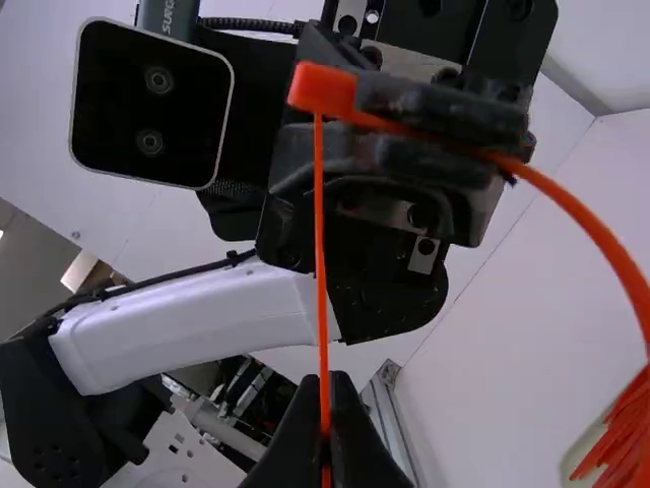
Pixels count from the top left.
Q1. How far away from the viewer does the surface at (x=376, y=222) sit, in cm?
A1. Approx. 11.9 cm.

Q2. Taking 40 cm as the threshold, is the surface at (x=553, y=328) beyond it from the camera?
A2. Yep.

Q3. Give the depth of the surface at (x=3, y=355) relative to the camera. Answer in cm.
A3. Approx. 24.2 cm.

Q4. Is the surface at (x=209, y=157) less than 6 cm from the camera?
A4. Nope.

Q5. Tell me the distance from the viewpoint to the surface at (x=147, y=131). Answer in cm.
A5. Approx. 11.7 cm.

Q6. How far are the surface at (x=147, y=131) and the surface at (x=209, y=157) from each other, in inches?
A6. Approx. 0.7 in.

